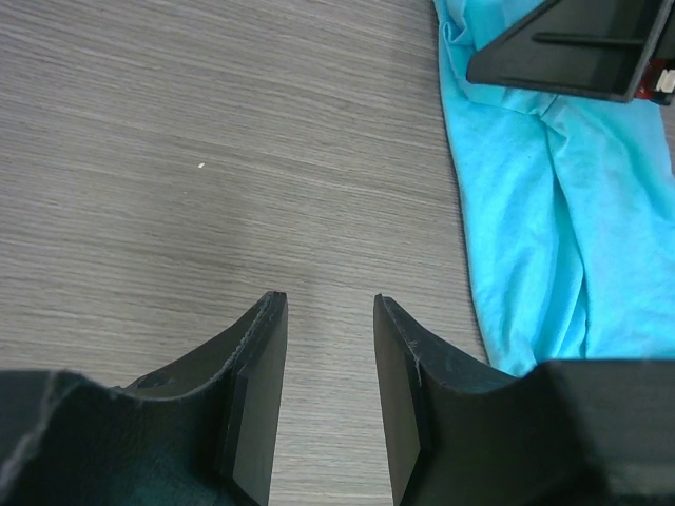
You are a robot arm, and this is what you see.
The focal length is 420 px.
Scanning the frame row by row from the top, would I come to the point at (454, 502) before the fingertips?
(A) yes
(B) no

B

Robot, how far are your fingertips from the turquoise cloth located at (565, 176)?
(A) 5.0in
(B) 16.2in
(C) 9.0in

C

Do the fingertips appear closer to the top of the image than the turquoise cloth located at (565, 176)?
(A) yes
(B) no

B

